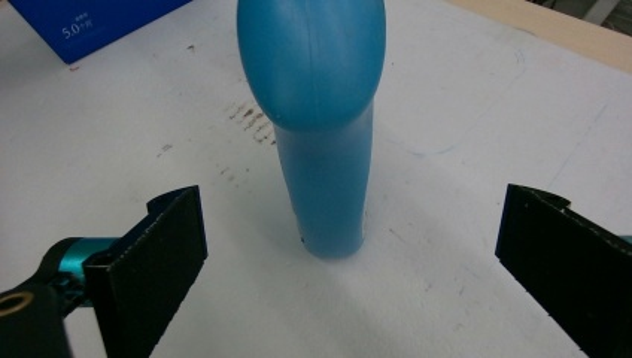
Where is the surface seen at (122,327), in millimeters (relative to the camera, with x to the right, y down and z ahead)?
(-37, 29, 62)

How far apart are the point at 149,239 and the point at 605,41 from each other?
44.6 centimetres

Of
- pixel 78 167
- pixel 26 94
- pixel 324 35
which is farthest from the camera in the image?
pixel 26 94

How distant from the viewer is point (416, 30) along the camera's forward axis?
35.4 centimetres

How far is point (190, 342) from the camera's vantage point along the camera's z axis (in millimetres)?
206

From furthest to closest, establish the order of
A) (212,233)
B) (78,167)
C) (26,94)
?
(26,94), (78,167), (212,233)

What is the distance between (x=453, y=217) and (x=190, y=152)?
225mm

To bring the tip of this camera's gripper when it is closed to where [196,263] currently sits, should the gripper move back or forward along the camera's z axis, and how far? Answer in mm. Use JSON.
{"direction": "back", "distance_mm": 19}

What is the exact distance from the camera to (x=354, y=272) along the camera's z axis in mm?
221

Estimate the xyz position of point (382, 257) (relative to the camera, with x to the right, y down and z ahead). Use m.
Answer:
(0.046, 0.055, 0.225)

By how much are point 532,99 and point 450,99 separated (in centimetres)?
7.1

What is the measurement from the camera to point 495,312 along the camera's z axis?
20.0 centimetres

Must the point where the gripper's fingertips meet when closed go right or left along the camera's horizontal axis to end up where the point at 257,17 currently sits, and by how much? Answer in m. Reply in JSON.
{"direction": "left", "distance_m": 0.026}

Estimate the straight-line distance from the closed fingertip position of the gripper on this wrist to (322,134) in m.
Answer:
0.02

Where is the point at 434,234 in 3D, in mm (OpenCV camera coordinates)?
(85, 40, 231)

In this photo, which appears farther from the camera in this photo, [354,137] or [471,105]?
[471,105]

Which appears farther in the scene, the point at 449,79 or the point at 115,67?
the point at 115,67

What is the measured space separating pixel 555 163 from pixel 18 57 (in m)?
0.58

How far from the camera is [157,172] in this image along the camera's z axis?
0.28 m

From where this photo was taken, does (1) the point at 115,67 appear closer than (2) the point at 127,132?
No

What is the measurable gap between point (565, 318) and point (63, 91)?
1.473 feet

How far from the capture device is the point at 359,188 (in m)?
0.16

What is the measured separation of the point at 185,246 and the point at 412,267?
0.17 m

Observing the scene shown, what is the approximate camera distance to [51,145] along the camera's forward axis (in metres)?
0.31

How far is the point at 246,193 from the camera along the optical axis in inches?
10.31

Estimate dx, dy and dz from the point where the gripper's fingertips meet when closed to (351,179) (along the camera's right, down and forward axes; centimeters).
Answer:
(0.7, -0.6, 3.5)

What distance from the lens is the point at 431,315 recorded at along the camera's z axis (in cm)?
20.3
